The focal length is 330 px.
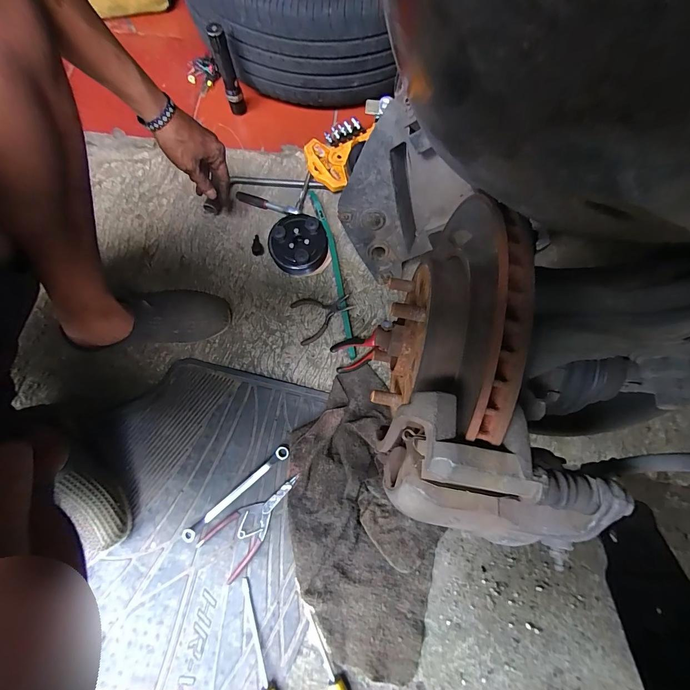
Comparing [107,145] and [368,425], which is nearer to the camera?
[368,425]

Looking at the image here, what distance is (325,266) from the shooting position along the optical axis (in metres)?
0.66

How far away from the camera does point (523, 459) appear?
18.3 cm

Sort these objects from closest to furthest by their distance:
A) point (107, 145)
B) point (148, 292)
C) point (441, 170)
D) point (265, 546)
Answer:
point (441, 170) → point (265, 546) → point (148, 292) → point (107, 145)

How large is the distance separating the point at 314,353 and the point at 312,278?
15.1cm

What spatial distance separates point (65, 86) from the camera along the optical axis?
341 millimetres

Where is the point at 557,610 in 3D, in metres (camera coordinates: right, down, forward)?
(0.345, 0.431, 0.540)

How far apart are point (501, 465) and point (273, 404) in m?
0.48

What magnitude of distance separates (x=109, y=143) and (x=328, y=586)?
97.8cm

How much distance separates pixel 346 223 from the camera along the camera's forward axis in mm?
553

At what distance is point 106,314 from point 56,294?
66mm

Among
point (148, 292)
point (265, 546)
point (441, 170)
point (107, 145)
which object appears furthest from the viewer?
point (107, 145)

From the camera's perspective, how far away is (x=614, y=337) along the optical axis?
208 millimetres

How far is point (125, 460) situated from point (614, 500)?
68.5cm

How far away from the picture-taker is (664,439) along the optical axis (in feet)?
1.96

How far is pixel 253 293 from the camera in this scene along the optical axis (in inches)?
26.05

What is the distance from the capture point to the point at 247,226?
2.245 feet

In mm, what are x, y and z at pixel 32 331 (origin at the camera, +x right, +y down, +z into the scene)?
(-581, -24, 619)

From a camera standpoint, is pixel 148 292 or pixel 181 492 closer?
pixel 181 492

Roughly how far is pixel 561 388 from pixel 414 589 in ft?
1.52

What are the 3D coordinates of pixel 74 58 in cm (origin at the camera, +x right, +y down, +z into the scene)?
(-31.3, -33.2, 38.5)

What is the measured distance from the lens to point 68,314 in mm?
515

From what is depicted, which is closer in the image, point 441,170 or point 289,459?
point 441,170
